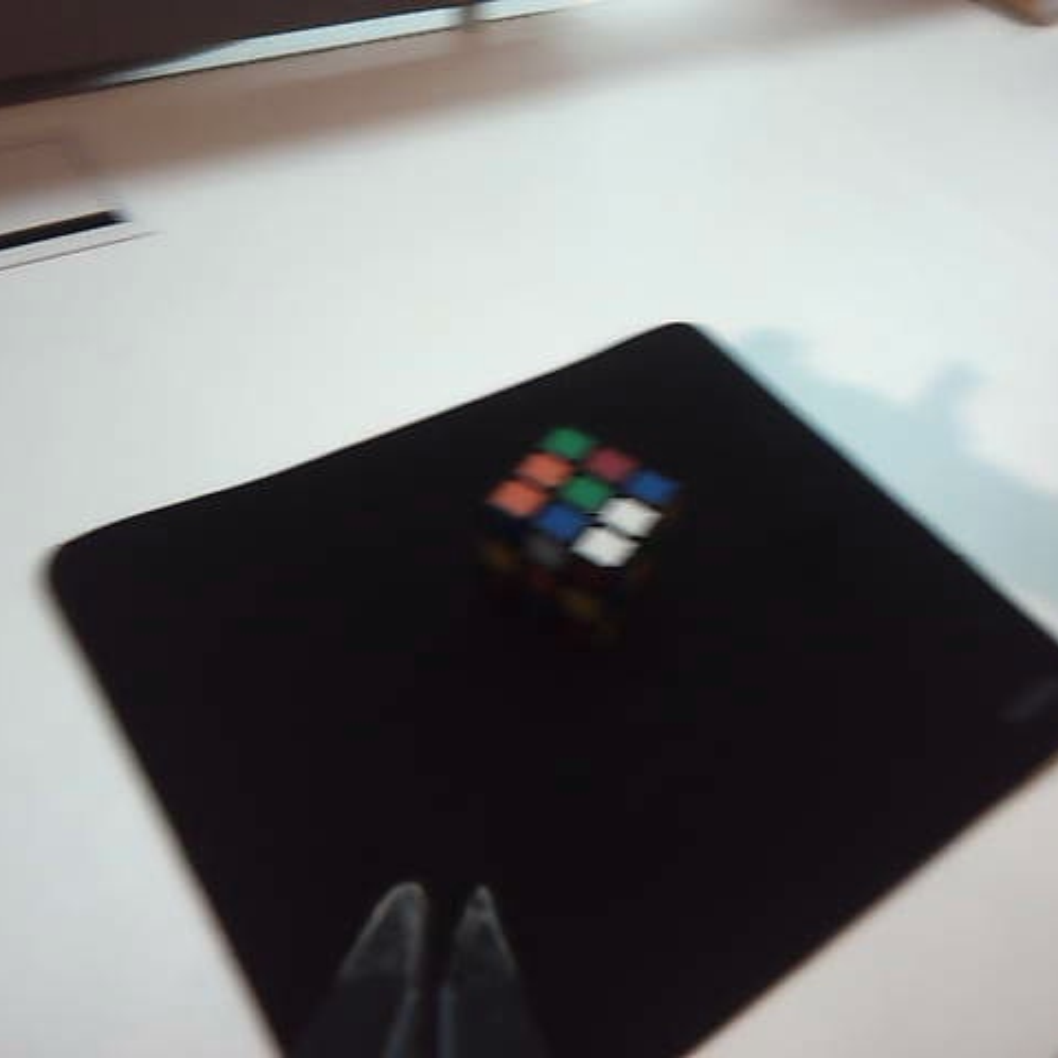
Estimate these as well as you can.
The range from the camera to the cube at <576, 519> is 38.2 cm.
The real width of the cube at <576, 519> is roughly 7.0 cm.
